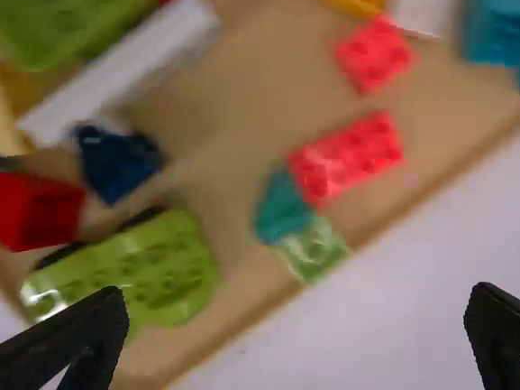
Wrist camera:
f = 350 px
Q: Looking at the gripper, is the white bar off to its left or its right?
a. right b. left
A: b
Q: Distance the end effector must still advance to come level with the white bar?
a. 9.5 cm b. 5.3 cm c. 3.0 cm d. 1.7 cm
A: a
Q: Determine the vertical component, in the gripper camera image, of the white bar's offset from the gripper's pointing line.
a. up: 4.9 cm b. down: 4.9 cm
A: a
